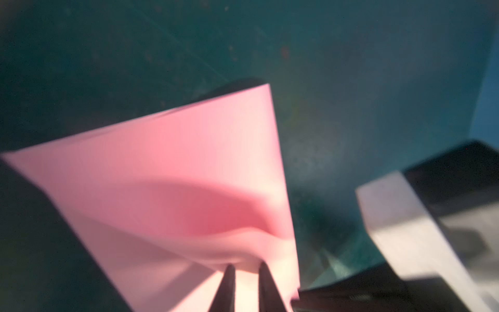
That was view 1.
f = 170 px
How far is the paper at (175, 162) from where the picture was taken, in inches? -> 3.0
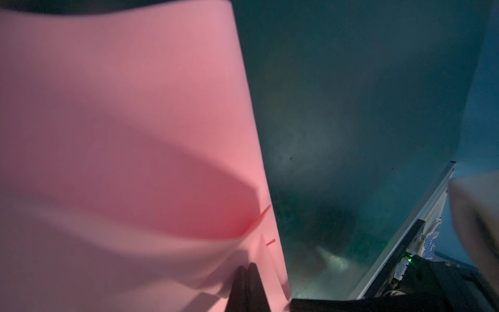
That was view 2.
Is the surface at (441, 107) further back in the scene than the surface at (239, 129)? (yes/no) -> Yes.
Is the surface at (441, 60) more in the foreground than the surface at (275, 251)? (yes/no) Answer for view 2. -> No.
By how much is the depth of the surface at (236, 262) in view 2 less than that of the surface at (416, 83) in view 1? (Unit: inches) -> 3.5
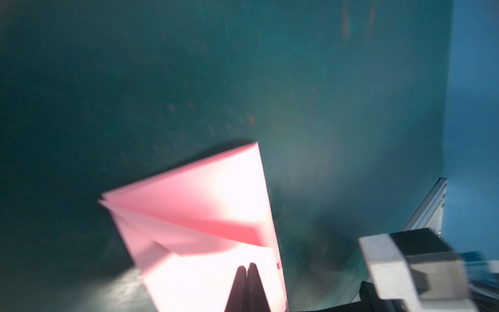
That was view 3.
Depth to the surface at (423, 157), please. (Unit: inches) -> 12.9
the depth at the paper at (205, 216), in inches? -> 4.6
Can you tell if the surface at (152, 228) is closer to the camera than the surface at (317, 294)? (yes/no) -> Yes.
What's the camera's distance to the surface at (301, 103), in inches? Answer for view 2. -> 3.6
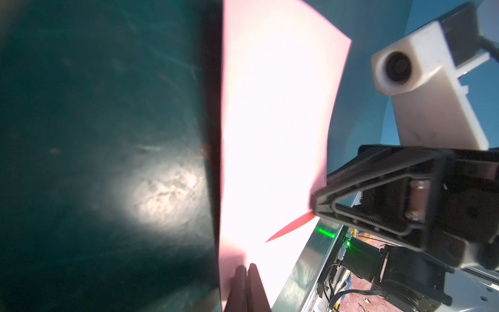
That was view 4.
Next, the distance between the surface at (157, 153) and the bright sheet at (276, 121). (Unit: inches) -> 1.8
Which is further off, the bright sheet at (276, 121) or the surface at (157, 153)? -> bright sheet at (276, 121)
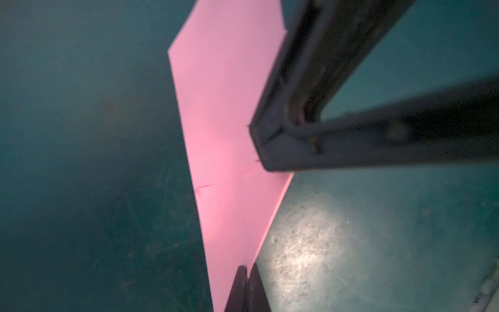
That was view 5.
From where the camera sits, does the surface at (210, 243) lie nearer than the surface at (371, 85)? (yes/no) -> Yes.
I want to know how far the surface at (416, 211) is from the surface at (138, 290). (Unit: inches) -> 8.0
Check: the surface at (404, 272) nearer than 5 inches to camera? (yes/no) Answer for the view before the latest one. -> No.
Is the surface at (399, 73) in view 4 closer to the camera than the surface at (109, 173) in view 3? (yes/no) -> No.
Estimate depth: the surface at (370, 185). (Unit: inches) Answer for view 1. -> 3.5
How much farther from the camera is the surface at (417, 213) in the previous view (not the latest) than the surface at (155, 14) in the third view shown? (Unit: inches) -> 1.1
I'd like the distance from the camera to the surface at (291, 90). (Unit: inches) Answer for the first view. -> 3.9
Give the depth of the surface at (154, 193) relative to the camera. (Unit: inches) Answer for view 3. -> 3.9
